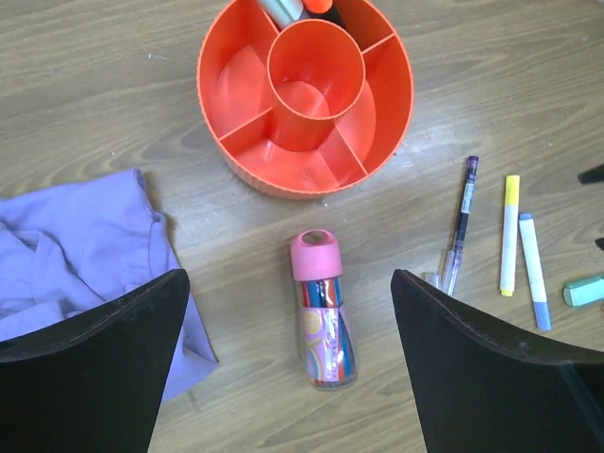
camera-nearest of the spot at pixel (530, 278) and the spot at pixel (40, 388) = the spot at pixel (40, 388)
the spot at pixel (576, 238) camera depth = 39.4 cm
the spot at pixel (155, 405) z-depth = 11.8 cm
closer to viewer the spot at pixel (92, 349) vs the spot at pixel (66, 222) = the spot at pixel (92, 349)
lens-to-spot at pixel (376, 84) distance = 31.0 cm
